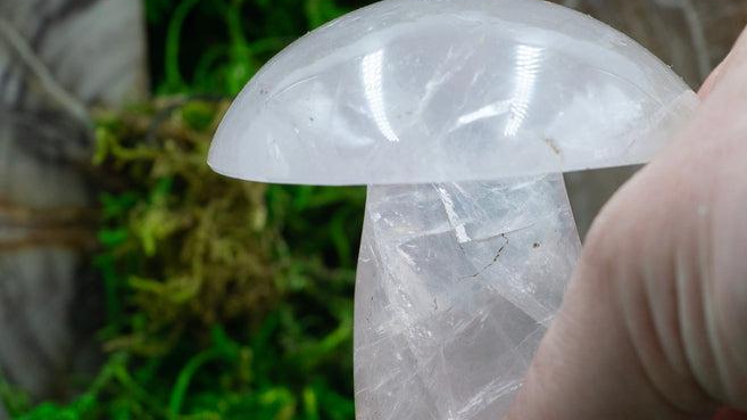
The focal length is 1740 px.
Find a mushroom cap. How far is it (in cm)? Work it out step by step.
Pixel: (451, 97)
Edges: (226, 114), (680, 80)
Span in the image = √((680 − 226)² + (114 − 80)²) = 455 px
Actual span ≈ 6.6 cm
Distance from the camera = focal length × actual span ÷ span in the image = 1740 × 6.6 ÷ 455 = 25.2 cm
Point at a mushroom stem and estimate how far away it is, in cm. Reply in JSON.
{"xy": [446, 338], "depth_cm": 27.5}
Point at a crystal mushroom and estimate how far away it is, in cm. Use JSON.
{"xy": [450, 211], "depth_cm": 27.2}
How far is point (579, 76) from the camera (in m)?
0.25
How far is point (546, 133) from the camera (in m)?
0.25
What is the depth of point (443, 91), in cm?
25.1
